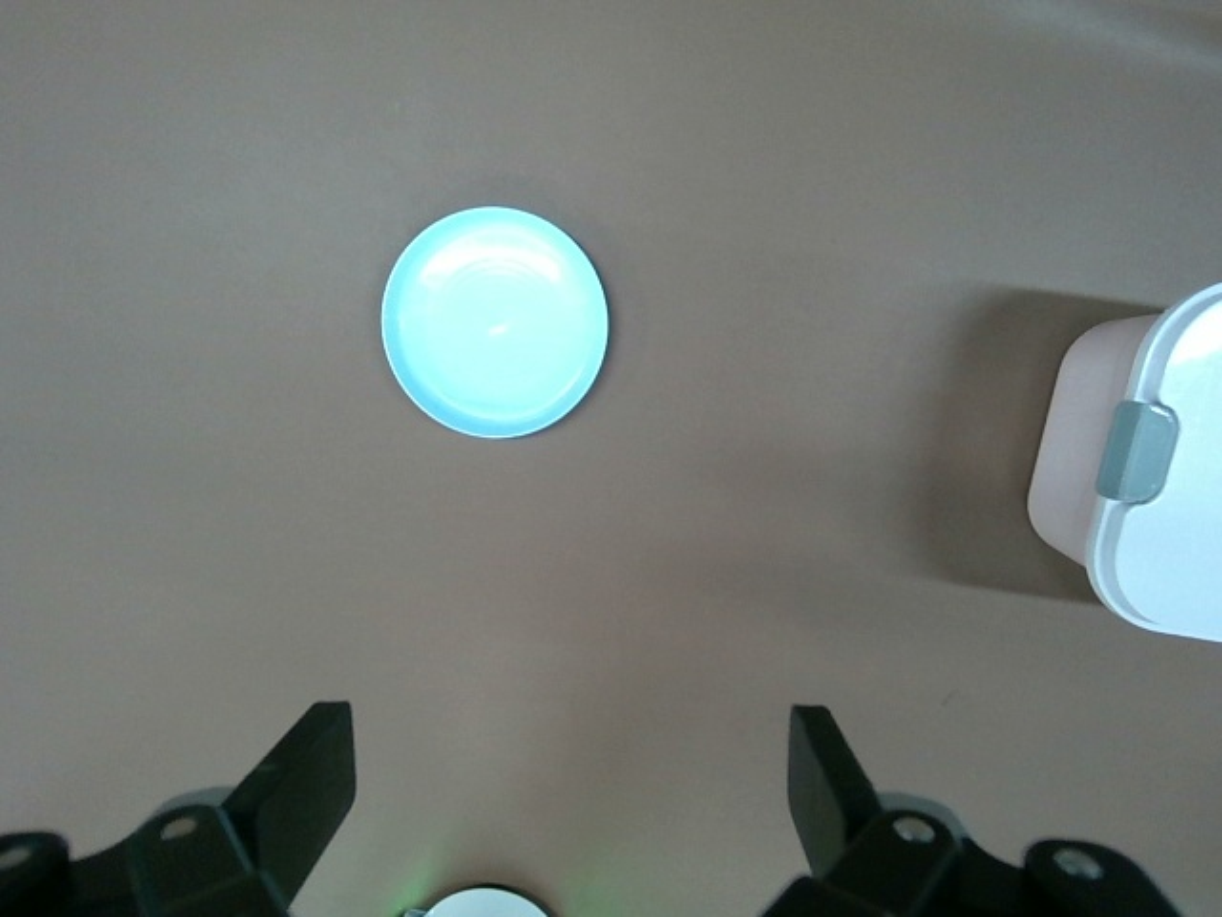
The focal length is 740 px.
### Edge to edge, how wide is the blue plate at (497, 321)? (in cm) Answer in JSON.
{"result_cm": 18.6}

